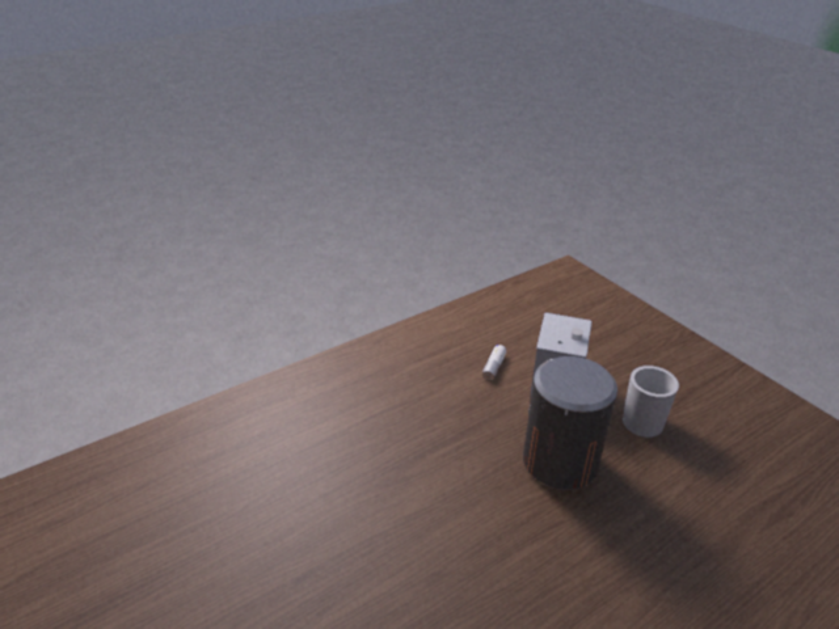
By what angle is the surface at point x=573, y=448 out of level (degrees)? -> 90°
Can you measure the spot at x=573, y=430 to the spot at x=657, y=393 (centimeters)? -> 17 cm
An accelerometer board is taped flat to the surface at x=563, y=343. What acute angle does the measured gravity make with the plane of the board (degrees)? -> 89°
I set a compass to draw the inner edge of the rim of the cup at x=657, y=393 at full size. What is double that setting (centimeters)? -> 4 cm
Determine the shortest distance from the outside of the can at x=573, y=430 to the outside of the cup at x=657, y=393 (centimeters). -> 5 cm
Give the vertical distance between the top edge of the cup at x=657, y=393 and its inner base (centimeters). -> 5 cm
